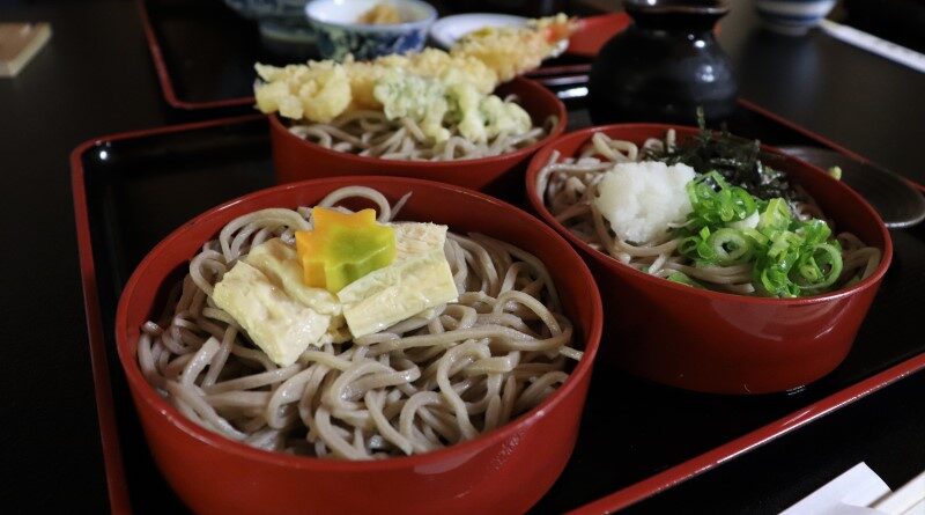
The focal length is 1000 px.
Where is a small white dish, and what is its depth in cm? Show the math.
Position in the image: (476, 22)
Endpoints: (430, 26), (568, 41)
Size in pixels = √((568 − 430)² + (41 − 26)²) = 139 px
True size ≈ 8.3 cm
Depth = focal length × true size ÷ size in pixels = 1000 × 8.3 ÷ 139 = 59.7 cm
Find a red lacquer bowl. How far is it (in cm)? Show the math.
Position in the image: (724, 318)
Endpoints: (533, 207), (859, 325)
Size in pixels = √((859 − 533)² + (325 − 207)²) = 347 px
True size ≈ 11.0 cm
Depth = focal length × true size ÷ size in pixels = 1000 × 11.0 ÷ 347 = 31.7 cm
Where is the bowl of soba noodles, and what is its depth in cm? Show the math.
Position in the image: (713, 252)
Endpoints: (530, 166), (859, 325)
Size in pixels = √((859 − 530)² + (325 − 166)²) = 365 px
True size ≈ 12.4 cm
Depth = focal length × true size ÷ size in pixels = 1000 × 12.4 ÷ 365 = 34.0 cm
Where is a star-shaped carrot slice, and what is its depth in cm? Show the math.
Position in the image: (343, 248)
Endpoints: (300, 259), (394, 233)
Size in pixels = √((394 − 300)² + (259 − 233)²) = 98 px
True size ≈ 2.9 cm
Depth = focal length × true size ÷ size in pixels = 1000 × 2.9 ÷ 98 = 29.6 cm
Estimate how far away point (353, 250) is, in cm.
29.5
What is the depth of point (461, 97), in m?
0.416
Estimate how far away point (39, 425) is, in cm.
30.1
